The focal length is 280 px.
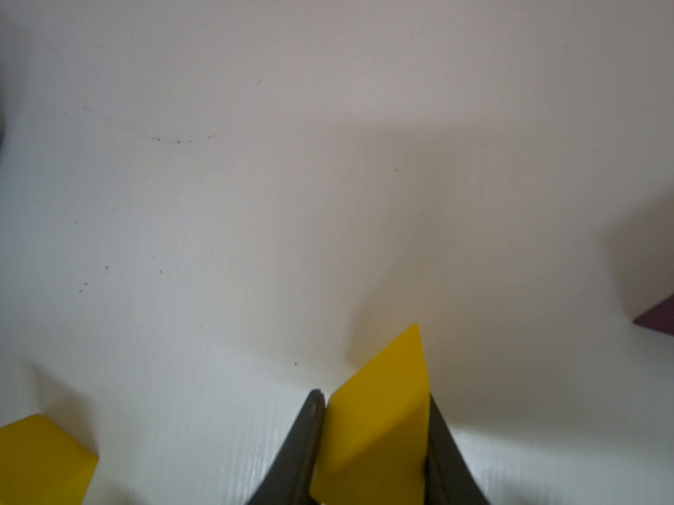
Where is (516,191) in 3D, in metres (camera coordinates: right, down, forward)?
(0.067, -0.021, 0.099)

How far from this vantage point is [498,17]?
0.104m

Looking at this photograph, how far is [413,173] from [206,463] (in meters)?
0.142

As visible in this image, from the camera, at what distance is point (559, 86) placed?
0.319ft

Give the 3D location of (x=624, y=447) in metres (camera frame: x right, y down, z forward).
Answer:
(0.098, 0.062, 0.088)

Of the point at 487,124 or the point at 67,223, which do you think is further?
the point at 67,223

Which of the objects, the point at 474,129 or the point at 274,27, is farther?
the point at 274,27

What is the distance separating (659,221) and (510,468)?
0.318 feet

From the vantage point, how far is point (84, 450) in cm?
14.2

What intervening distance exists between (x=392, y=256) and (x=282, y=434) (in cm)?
8.2

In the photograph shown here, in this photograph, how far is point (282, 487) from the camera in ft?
0.206

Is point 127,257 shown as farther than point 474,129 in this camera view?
Yes

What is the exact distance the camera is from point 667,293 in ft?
0.279

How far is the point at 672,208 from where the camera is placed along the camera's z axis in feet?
0.281

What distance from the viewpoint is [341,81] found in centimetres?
11.9

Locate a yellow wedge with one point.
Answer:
(375, 429)

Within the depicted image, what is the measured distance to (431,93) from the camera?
0.359 ft

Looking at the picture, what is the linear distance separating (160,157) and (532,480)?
0.646 feet
